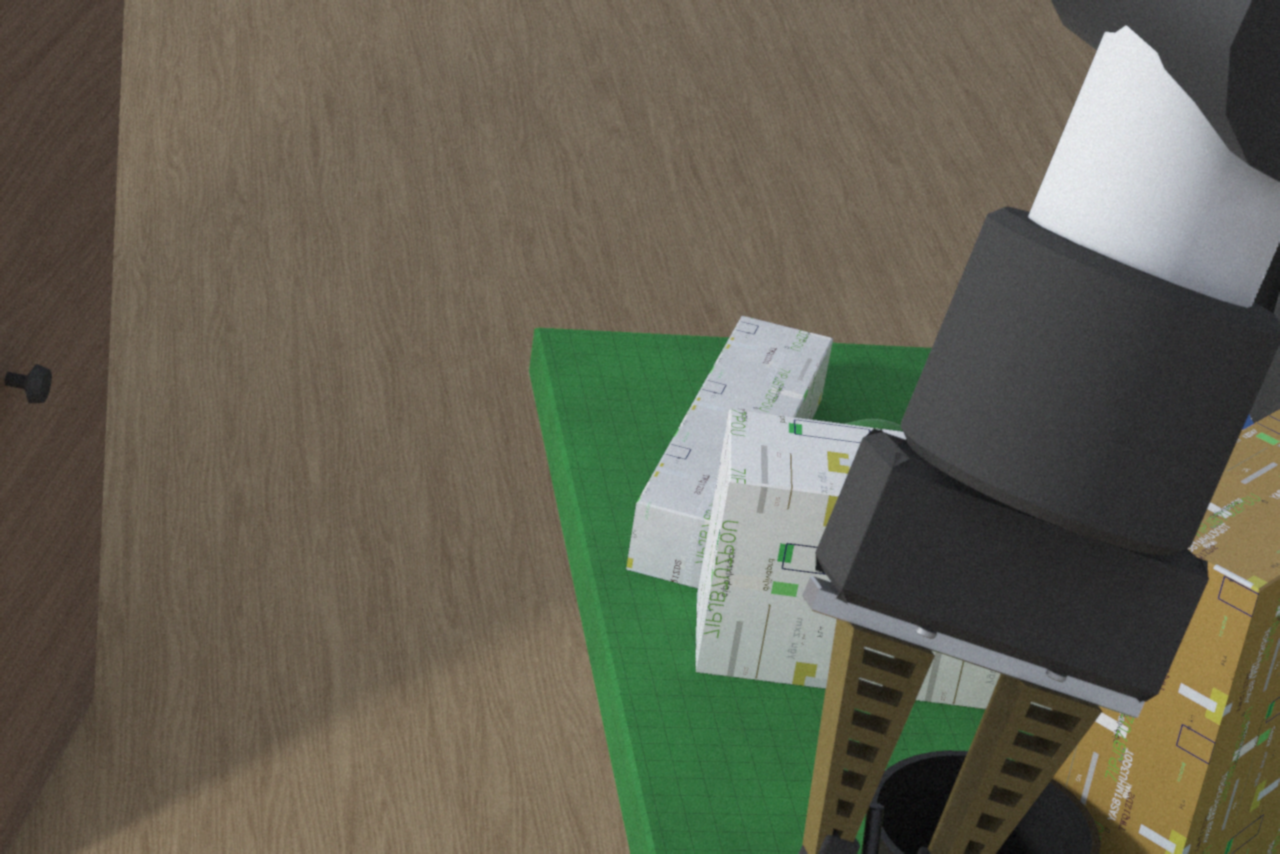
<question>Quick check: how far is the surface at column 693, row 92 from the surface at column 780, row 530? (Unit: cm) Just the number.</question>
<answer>250</answer>
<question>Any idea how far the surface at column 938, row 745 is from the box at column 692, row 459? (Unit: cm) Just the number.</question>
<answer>19</answer>
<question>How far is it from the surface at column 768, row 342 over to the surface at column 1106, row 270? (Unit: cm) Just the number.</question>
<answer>81</answer>
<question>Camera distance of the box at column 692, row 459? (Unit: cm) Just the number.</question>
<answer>130</answer>
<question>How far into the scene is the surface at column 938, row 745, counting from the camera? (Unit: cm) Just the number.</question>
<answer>120</answer>
